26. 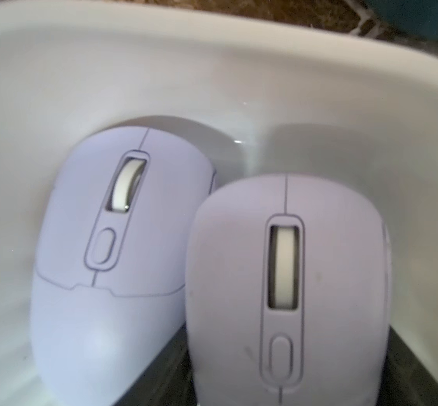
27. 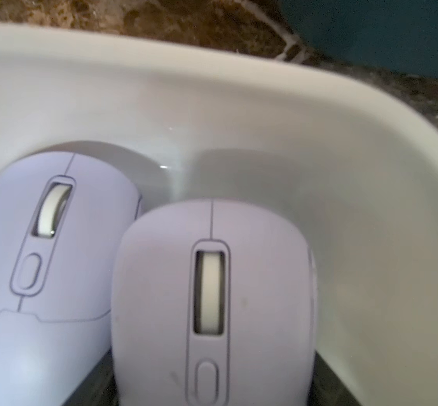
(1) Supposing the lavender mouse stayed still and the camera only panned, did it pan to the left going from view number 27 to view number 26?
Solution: yes
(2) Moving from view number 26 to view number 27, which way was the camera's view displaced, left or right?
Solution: right
